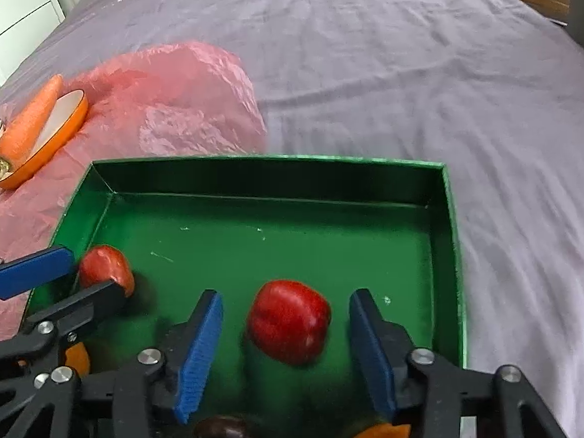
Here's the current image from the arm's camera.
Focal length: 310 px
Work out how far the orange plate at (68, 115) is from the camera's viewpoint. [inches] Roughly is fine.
12
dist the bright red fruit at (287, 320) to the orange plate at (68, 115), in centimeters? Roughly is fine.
37
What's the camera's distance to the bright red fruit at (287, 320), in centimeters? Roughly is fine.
11
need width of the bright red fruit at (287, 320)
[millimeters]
31
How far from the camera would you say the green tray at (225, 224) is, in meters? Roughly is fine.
0.18
